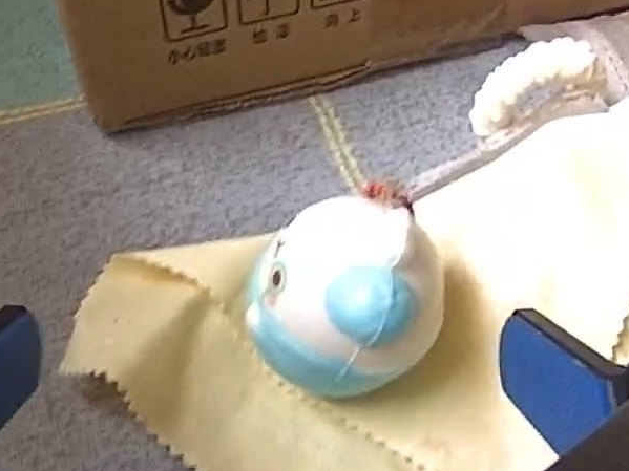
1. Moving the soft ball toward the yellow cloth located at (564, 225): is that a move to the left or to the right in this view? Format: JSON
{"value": "right"}
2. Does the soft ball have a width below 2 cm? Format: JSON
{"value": false}
